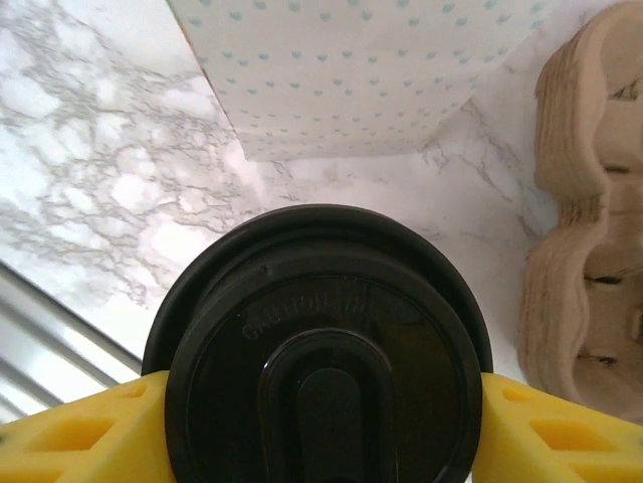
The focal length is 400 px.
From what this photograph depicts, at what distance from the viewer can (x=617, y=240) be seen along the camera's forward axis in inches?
7.64

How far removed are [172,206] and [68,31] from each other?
0.136 m

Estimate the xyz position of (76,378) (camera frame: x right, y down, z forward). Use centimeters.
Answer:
(-15.3, 8.4, 24.6)

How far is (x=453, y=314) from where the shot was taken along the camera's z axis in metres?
0.085

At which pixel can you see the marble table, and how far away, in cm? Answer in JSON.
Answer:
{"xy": [91, 161], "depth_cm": 25.5}

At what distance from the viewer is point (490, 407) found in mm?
79

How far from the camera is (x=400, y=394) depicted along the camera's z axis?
0.085m

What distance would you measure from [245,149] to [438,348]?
18.0cm

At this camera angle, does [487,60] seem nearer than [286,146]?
Yes

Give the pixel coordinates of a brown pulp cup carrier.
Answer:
(594,252)

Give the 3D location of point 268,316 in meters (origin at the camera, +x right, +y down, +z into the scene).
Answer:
(-0.011, 0.015, 0.083)

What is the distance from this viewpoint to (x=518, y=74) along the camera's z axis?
0.876 ft

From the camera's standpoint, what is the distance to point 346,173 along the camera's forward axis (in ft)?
0.853

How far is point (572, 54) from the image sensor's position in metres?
0.188

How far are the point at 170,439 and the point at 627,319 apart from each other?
0.795ft

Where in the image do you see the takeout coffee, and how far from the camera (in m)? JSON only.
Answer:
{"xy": [322, 342], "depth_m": 0.082}

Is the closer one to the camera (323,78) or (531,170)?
(323,78)

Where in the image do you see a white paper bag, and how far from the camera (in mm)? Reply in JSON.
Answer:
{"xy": [352, 69], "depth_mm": 144}

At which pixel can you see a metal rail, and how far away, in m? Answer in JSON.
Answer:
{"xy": [50, 342], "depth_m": 0.247}

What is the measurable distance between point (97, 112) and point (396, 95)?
0.661 feet

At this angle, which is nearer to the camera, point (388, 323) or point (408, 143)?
point (388, 323)

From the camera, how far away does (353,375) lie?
3.24 inches
